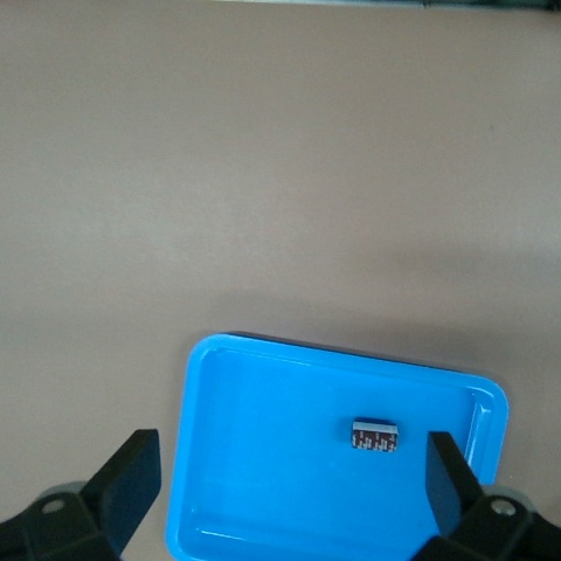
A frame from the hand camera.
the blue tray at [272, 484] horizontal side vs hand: Left
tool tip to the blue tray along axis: 12.7 in
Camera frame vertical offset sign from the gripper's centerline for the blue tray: Down
